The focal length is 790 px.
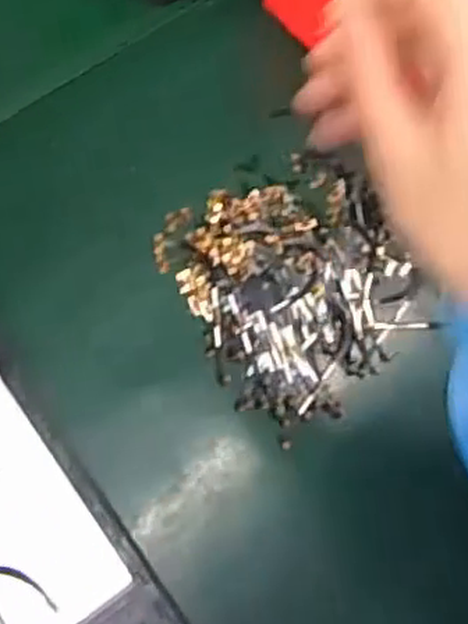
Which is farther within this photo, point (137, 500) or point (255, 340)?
point (255, 340)

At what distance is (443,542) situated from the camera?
0.387 m

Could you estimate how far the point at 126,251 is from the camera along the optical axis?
1.383 ft

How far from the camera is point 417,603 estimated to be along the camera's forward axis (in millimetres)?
378

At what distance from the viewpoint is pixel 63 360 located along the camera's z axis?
1.268 feet

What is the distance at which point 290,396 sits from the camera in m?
0.404

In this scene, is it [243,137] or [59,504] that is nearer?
[59,504]

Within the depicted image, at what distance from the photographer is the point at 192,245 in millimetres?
429

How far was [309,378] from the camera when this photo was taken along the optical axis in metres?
0.409

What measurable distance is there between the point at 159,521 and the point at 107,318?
4.08 inches

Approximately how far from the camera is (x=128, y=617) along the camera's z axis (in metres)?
0.335

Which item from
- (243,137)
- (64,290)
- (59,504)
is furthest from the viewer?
(243,137)

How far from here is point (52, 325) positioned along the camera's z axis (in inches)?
15.45

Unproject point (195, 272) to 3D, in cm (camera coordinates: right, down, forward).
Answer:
(-2.1, -2.1, 42.4)

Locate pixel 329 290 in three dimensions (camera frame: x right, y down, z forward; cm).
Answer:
(4.9, -1.2, 42.9)

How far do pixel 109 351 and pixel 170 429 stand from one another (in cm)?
4.9

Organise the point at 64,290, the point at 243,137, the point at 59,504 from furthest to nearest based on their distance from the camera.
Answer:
1. the point at 243,137
2. the point at 64,290
3. the point at 59,504

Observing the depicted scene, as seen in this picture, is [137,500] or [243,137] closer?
[137,500]

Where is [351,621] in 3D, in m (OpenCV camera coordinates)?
(0.050, 0.137, 0.370)

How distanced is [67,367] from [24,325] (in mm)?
30

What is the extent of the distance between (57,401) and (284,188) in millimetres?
176

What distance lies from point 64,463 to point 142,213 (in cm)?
14.6

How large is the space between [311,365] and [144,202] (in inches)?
4.97
